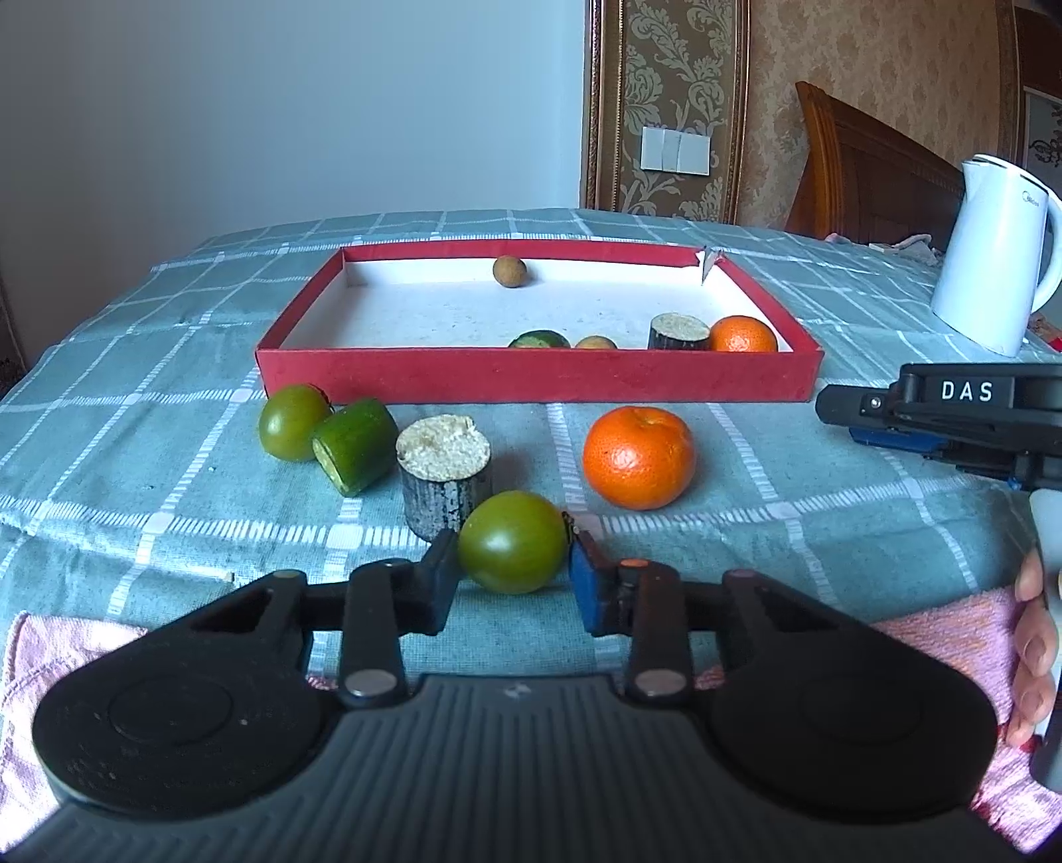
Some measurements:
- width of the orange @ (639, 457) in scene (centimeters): 4.4
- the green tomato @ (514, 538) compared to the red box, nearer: green tomato
